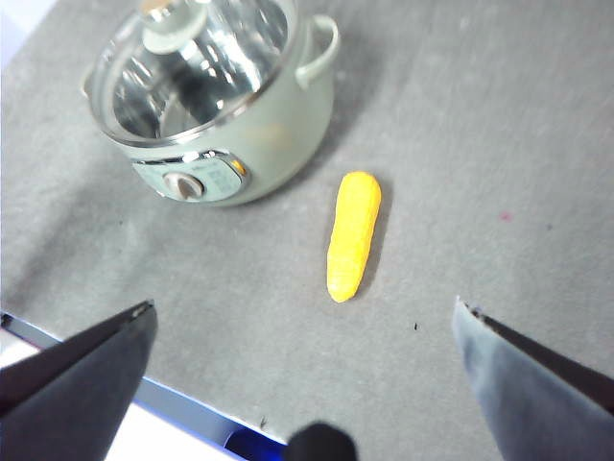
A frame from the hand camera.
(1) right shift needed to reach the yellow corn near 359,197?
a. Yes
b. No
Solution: a.
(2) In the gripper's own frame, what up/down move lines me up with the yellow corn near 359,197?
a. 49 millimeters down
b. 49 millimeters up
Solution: a.
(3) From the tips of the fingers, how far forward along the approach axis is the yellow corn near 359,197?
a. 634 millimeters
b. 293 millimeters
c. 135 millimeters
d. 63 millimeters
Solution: b.
